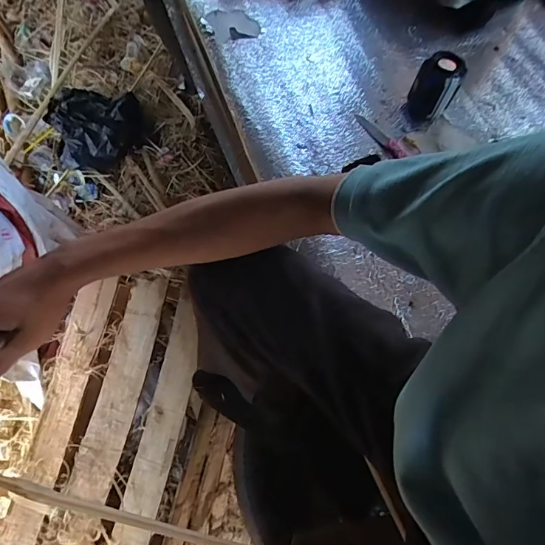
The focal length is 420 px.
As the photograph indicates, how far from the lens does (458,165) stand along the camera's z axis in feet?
0.902

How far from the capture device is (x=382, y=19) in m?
0.940

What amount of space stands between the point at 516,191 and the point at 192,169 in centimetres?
125.6

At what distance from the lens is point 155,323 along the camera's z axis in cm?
88.6

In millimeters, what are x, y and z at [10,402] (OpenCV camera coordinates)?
(-739, 368, 1174)

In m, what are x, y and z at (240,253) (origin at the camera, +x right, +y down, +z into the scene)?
(-0.032, -0.019, 0.416)

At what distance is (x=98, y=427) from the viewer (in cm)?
84.4

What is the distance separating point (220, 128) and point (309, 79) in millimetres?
213

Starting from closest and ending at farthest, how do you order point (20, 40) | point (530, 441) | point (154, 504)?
point (530, 441), point (154, 504), point (20, 40)

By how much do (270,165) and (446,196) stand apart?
543 mm

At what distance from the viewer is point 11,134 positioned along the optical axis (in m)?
1.470

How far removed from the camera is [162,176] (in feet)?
4.629

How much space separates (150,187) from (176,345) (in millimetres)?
728

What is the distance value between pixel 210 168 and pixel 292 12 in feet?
1.864

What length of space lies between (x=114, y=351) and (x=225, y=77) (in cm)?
62.3

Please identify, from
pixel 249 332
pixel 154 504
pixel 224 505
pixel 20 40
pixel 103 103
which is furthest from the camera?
pixel 20 40

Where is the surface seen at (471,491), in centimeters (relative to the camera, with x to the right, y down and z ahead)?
(17.3, 19.0, 36.1)

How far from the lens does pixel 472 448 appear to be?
0.352m

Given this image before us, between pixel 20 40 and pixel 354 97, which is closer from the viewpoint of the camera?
pixel 354 97

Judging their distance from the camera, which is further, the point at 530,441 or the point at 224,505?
the point at 224,505

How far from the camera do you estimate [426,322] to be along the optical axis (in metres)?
0.658

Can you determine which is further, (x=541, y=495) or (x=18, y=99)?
(x=18, y=99)

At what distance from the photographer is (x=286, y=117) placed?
32.63 inches
